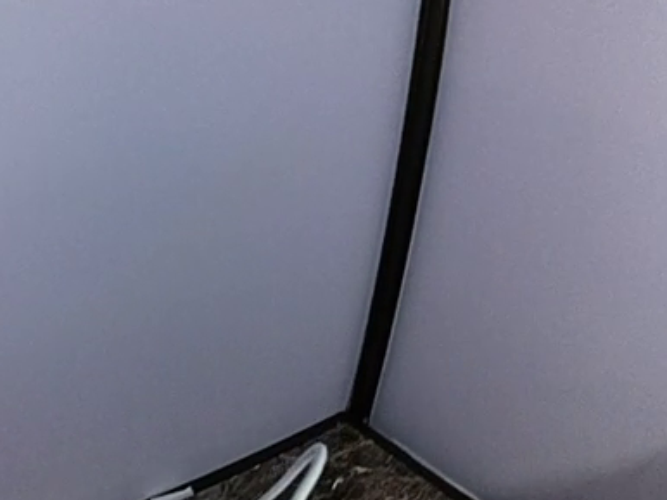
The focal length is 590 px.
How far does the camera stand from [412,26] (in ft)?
2.544

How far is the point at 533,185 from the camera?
734mm

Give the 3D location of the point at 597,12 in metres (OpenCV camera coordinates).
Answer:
(0.319, -0.279, 0.624)

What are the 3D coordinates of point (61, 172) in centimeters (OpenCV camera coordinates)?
(-24.6, -7.3, 49.7)

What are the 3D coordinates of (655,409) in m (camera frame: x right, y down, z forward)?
(0.406, 0.190, 0.648)

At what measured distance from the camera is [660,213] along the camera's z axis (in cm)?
61.8

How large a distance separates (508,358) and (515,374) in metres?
0.024

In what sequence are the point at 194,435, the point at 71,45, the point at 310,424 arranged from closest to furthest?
1. the point at 71,45
2. the point at 194,435
3. the point at 310,424

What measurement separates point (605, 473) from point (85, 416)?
0.664 metres

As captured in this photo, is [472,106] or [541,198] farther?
[472,106]

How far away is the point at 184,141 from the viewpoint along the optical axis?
58.3cm

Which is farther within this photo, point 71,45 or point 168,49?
point 168,49

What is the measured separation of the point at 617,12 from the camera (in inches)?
23.87

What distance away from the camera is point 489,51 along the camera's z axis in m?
0.739

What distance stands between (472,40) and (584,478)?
0.607m

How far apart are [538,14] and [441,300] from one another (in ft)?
1.388

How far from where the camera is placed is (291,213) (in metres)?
0.732

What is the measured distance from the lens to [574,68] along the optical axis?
0.661 m

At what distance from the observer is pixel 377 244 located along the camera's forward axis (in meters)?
0.887

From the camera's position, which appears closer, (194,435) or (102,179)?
(102,179)

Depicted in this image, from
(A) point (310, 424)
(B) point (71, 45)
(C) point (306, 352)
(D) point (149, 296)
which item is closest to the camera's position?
(B) point (71, 45)

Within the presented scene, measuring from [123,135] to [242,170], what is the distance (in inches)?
6.19

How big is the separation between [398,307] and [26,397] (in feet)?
1.879
